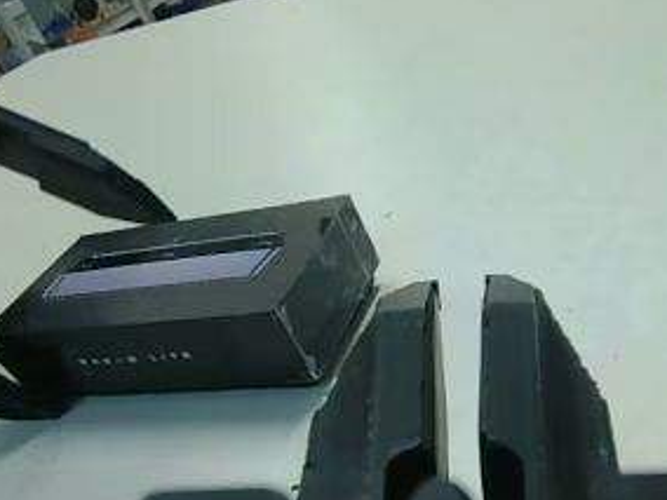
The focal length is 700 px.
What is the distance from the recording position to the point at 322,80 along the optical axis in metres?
0.450

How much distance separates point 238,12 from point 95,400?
575mm

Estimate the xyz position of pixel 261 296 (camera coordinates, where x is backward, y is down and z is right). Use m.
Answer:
(-0.192, 0.013, -0.019)

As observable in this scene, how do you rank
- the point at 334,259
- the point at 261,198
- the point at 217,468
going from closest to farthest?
the point at 217,468
the point at 334,259
the point at 261,198

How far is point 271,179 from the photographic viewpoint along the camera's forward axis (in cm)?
34.2

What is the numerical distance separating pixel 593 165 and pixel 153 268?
14.9cm

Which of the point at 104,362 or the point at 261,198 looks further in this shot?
the point at 261,198

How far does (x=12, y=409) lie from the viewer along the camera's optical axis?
236 mm

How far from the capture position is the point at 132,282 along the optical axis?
0.228 metres

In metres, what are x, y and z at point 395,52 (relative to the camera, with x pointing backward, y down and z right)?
(-0.437, -0.119, 0.039)

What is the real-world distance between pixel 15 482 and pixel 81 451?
0.021m

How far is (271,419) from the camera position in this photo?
0.630ft

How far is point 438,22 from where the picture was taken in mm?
462

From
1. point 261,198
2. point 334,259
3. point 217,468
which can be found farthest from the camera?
point 261,198

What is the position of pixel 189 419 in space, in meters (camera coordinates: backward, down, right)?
(-0.207, 0.049, -0.041)

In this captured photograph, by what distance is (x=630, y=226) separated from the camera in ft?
0.649

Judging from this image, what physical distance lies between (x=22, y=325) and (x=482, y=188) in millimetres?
157

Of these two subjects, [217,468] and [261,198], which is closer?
[217,468]

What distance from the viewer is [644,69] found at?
286 mm

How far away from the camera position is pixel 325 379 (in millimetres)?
197

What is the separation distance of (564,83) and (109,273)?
20.1 cm

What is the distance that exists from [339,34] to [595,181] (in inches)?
13.41

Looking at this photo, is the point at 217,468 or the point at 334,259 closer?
the point at 217,468
